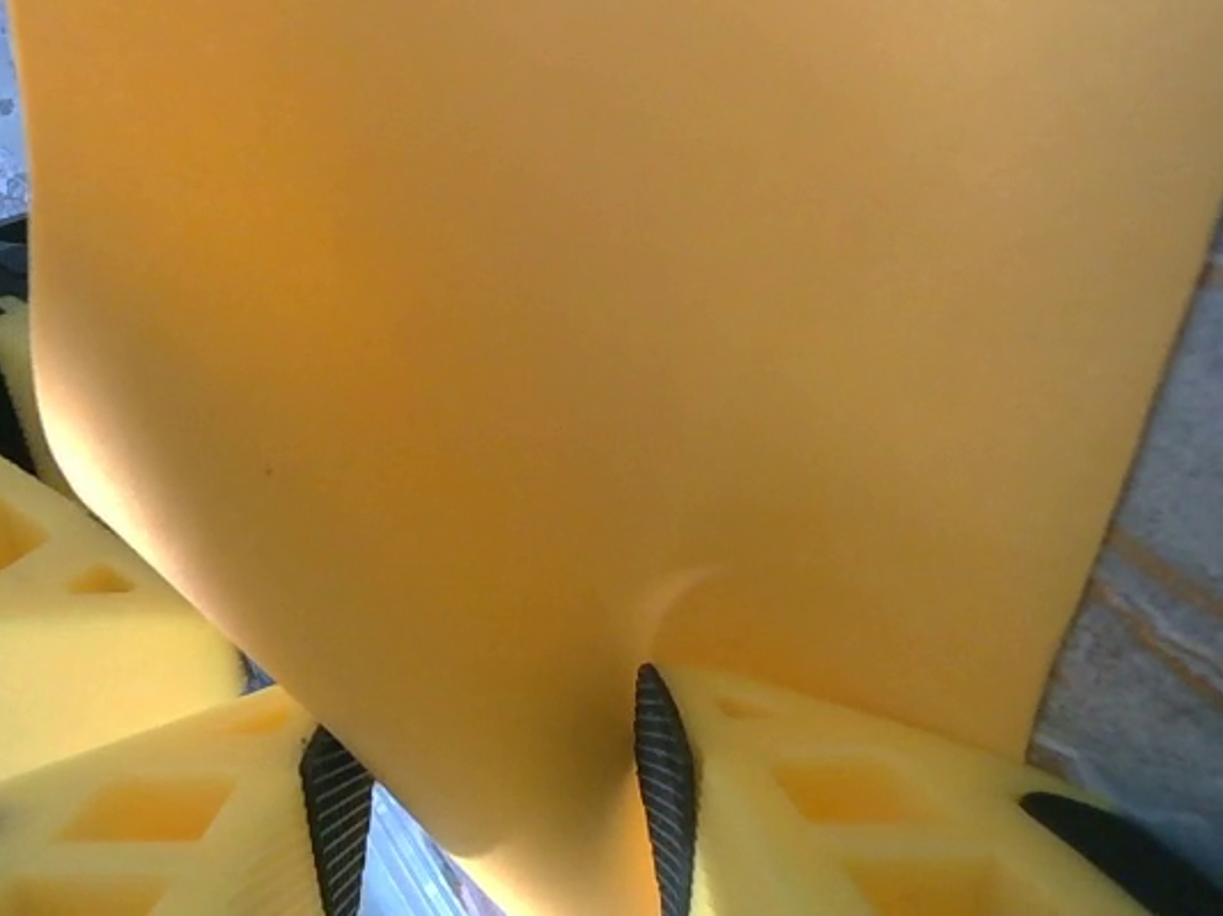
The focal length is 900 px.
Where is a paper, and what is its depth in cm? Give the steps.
Location: (565, 274)
Endpoints: (35, 365), (1164, 365)
Size in the image = 1164 - 35 = 1129 px
Physical size ~ 9.1 cm
Distance = focal length * physical size / size in the image = 900 * 9.1 / 1129 = 7.3 cm
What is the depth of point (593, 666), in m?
0.09
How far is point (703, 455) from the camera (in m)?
0.08
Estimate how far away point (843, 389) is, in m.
0.07
